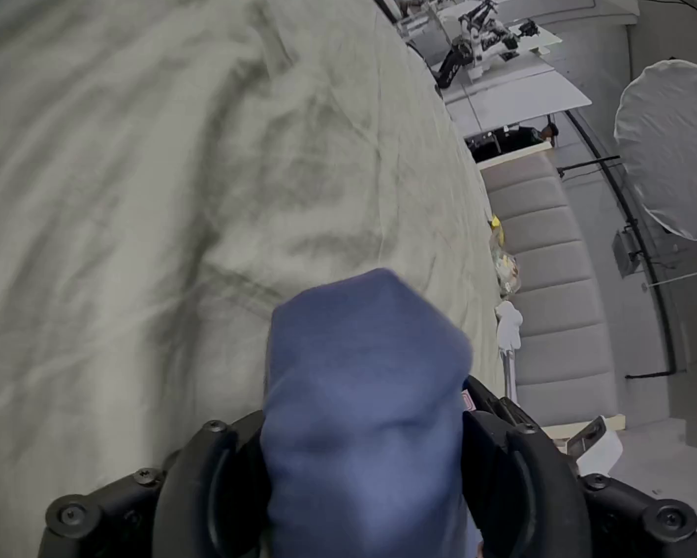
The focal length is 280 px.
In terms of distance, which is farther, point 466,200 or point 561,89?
point 561,89

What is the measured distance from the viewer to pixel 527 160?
100.3 cm

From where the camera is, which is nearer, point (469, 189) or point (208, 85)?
point (208, 85)

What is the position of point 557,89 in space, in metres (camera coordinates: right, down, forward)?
(2.119, -2.033, 1.928)

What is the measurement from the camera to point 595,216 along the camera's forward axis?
17.154ft

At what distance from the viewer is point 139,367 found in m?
0.066

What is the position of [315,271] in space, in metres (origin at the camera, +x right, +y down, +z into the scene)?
(-0.016, -0.004, 0.139)

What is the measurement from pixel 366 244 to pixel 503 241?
98.1cm

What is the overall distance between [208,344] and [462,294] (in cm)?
36.3

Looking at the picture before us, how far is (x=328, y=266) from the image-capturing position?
5.83 inches

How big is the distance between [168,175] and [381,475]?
0.397 feet

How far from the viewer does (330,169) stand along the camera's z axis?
0.169 metres

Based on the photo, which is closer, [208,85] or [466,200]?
[208,85]

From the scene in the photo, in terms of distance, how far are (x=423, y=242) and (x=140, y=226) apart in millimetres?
257

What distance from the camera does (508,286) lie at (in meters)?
0.754

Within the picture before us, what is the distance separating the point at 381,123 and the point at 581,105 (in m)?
2.947

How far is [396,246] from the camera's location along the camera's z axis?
0.225 metres

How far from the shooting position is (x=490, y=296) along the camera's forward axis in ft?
1.983

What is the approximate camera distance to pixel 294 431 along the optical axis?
81mm

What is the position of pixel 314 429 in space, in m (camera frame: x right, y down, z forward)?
(-0.012, 0.047, 0.080)

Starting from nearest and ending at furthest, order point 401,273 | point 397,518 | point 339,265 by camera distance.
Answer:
point 397,518, point 339,265, point 401,273

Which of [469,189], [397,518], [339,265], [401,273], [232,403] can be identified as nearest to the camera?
[397,518]

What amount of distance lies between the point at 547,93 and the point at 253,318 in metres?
3.433
